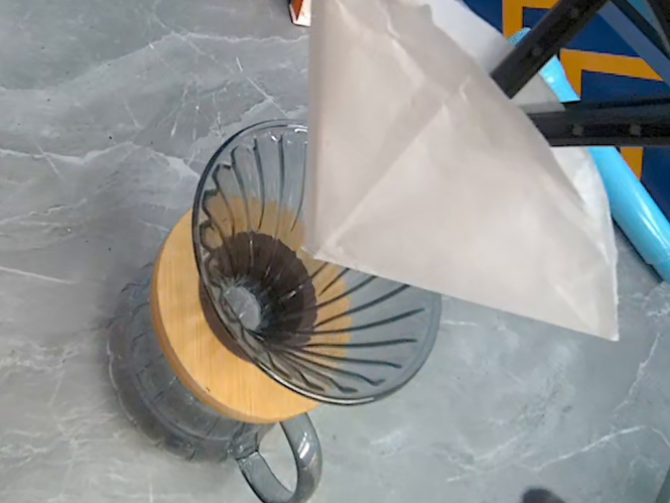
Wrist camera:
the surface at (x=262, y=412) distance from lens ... 30.0 cm
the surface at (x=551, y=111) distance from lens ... 23.2 cm
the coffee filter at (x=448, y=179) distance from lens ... 21.8 cm
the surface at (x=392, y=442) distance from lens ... 46.2 cm
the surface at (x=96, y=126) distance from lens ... 42.4 cm
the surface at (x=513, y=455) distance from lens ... 50.9 cm
